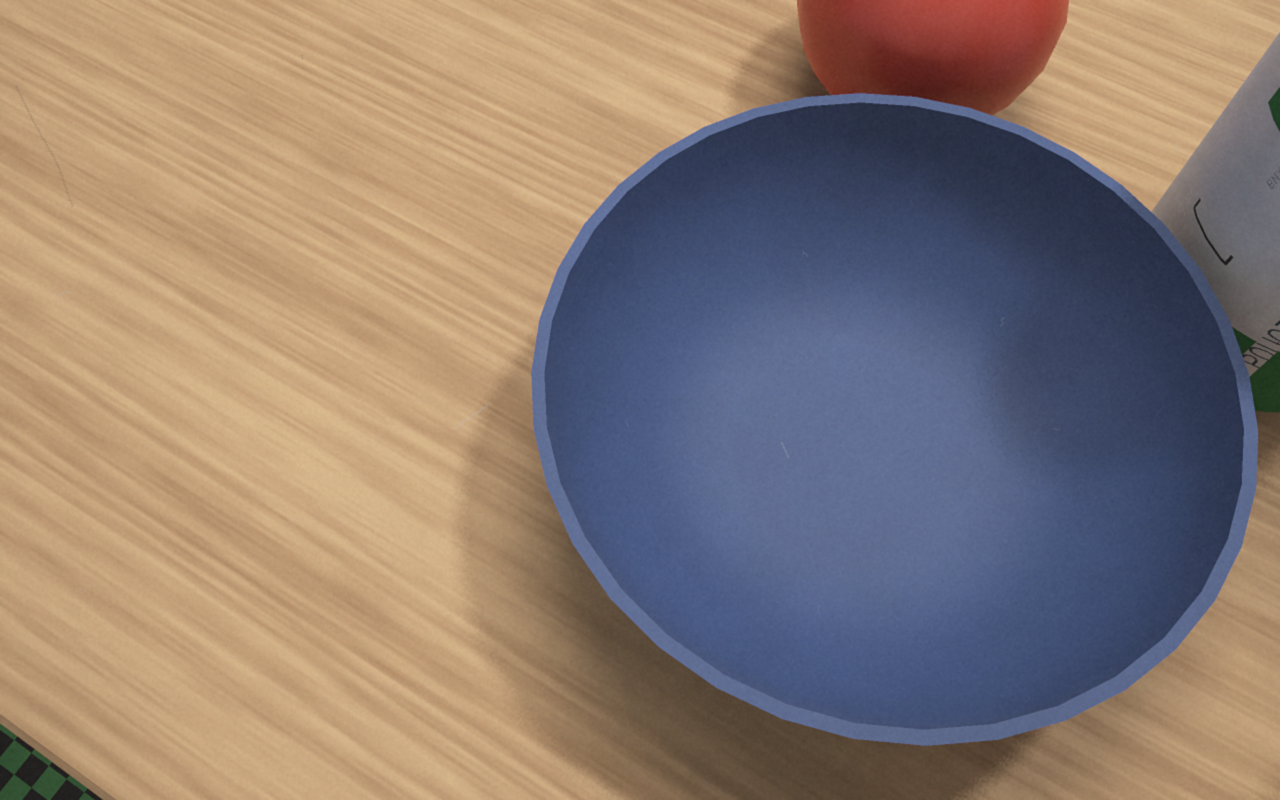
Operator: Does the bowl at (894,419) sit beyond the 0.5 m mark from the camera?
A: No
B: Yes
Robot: A
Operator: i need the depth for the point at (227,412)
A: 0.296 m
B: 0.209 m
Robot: A
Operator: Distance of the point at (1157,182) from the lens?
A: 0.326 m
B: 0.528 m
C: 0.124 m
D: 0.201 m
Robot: A
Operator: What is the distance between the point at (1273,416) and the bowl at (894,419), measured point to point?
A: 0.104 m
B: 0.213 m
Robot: A
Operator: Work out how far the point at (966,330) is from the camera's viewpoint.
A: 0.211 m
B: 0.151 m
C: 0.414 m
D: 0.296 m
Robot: D
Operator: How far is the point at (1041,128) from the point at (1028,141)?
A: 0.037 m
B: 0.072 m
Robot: B
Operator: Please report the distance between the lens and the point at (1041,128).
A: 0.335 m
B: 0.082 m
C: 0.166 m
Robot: A
